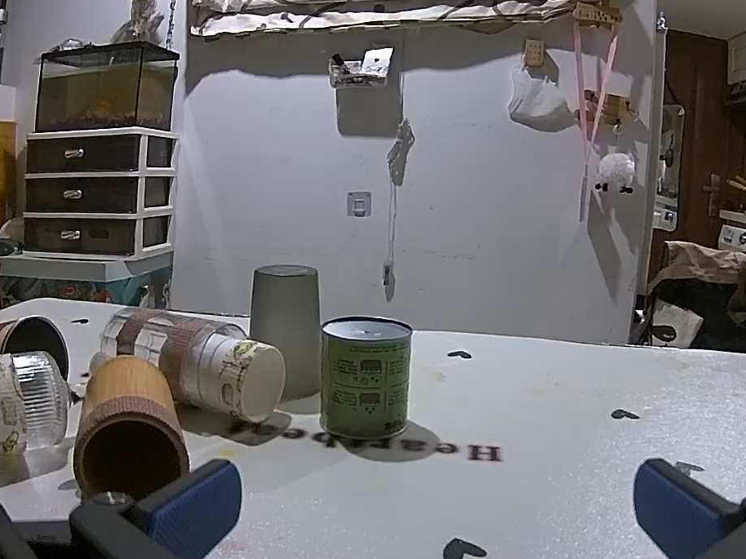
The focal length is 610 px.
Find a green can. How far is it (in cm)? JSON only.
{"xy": [363, 352], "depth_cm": 46.1}
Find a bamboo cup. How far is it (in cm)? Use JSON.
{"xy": [127, 441], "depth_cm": 34.9}
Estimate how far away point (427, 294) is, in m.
1.421
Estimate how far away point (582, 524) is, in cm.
36.9
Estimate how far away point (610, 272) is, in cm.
138.5
